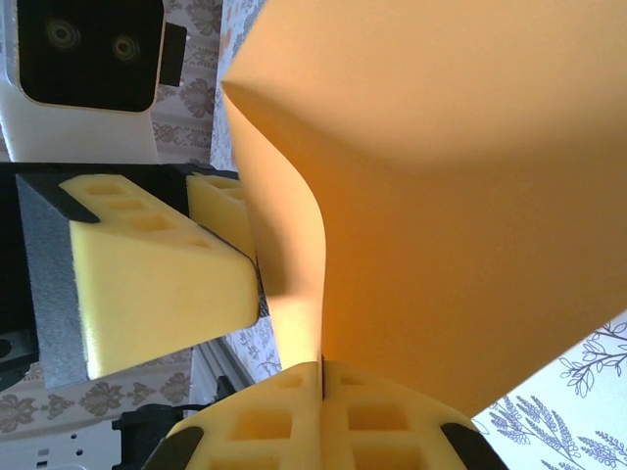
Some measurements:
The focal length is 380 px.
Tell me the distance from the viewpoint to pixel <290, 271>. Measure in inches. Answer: 3.9
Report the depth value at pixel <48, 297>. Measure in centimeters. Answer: 8.9
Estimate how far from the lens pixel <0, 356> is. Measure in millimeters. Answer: 114
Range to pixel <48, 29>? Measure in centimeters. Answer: 11.1
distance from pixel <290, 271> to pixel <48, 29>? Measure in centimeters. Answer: 10.1
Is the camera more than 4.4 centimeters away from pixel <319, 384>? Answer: Yes
